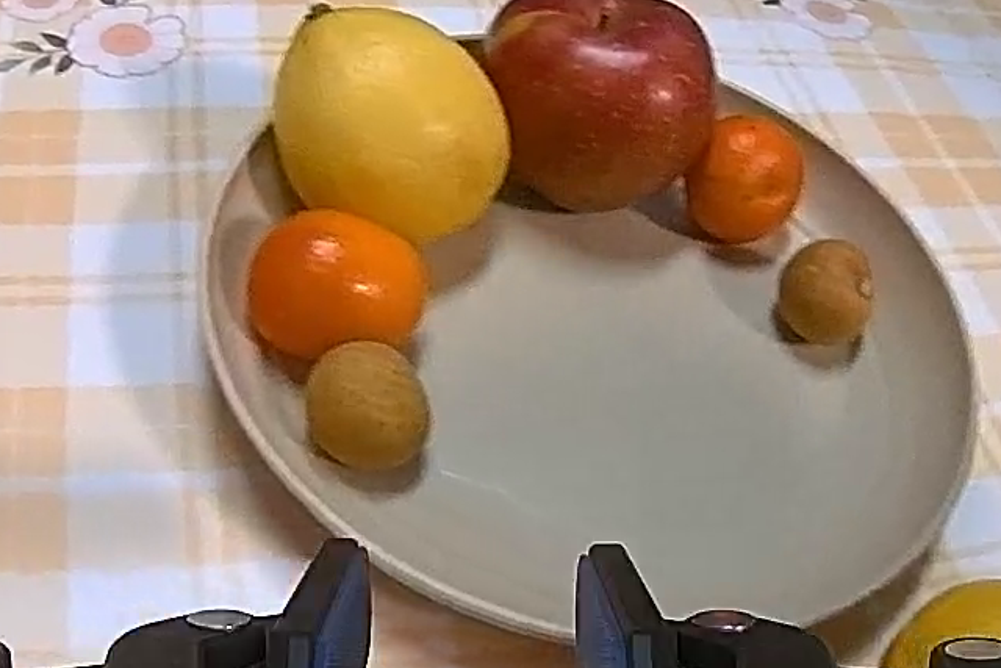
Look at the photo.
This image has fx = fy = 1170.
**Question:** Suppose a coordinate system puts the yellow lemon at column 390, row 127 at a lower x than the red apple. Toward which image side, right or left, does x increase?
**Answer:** Right

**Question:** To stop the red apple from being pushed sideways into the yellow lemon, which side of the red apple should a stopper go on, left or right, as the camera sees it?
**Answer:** Left

